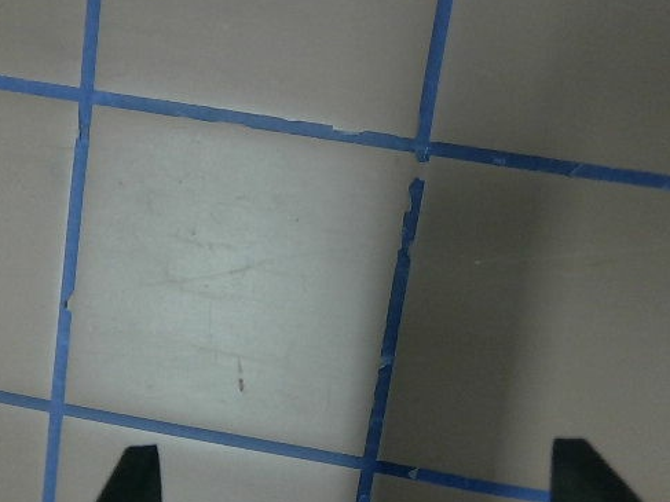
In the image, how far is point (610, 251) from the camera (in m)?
0.45

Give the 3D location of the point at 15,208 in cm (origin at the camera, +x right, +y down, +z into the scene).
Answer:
(-23.6, -3.1, 46.0)

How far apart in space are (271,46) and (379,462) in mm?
312

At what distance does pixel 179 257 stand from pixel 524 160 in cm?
25.3

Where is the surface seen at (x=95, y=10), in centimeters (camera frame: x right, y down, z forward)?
(-16.7, -16.8, 43.3)

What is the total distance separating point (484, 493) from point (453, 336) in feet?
0.40

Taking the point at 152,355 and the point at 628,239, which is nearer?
the point at 628,239

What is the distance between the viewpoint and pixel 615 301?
1.491 ft

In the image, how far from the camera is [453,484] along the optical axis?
484 mm

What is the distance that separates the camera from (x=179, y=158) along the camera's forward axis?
449 mm

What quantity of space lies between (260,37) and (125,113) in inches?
4.34

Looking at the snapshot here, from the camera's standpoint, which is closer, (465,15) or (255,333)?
(465,15)

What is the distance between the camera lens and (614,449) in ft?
1.55

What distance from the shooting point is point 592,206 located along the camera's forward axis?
0.44 m

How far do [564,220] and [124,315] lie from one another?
323 millimetres

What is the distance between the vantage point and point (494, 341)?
0.46m

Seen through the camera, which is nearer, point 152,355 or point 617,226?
point 617,226

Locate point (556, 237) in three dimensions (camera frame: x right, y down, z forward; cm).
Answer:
(15.2, -1.0, 44.8)

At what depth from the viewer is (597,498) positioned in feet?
0.41

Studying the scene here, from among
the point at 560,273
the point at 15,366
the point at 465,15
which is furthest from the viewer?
the point at 15,366

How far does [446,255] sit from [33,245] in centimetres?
30.3

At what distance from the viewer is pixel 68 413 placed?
0.49 meters

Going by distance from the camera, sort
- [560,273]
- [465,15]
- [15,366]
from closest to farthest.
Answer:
[465,15]
[560,273]
[15,366]
